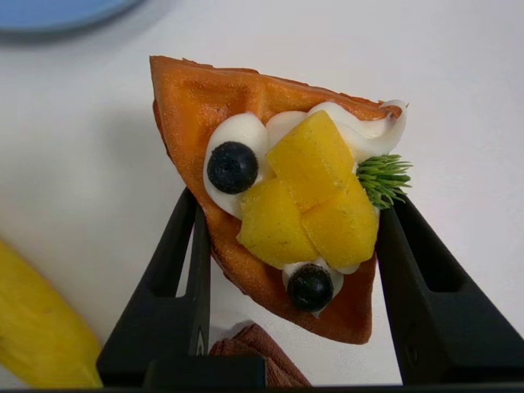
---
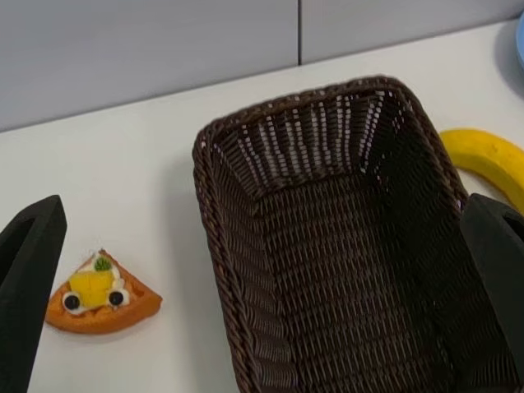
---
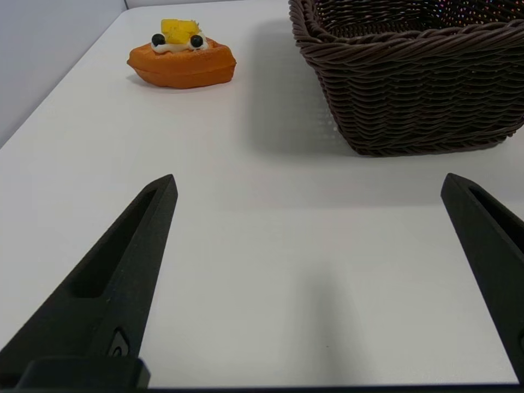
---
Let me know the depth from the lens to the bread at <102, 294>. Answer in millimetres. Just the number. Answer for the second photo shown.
455
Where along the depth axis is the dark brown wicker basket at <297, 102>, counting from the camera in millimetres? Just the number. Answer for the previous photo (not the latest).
485
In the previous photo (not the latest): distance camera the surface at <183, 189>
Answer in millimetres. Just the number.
574
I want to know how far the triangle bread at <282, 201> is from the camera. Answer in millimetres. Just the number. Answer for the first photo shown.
96
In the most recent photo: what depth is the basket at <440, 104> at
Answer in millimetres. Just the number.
224
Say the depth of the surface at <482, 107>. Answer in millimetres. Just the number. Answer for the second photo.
605
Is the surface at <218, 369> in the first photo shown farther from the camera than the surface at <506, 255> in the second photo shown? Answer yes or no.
no
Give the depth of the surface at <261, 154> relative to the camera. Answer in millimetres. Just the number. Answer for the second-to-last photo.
515
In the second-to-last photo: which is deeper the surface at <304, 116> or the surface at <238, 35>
surface at <238, 35>
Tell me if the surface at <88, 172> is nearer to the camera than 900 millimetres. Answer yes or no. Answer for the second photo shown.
yes
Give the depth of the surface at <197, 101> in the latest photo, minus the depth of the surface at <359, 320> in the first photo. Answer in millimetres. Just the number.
247
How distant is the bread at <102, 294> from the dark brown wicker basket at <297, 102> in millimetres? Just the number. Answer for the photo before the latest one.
243
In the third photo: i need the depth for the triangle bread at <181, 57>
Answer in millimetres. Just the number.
357
